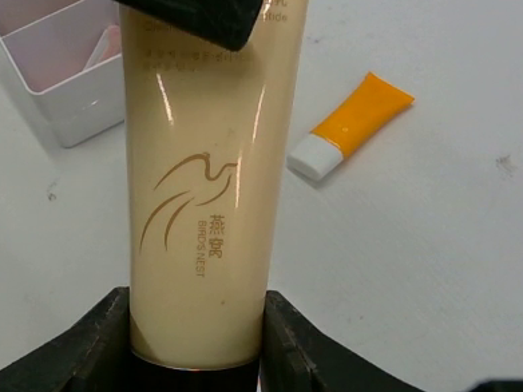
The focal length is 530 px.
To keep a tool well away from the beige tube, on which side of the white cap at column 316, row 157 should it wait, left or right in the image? right
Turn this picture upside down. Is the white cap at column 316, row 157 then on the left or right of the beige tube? left
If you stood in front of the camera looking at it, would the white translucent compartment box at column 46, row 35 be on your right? yes
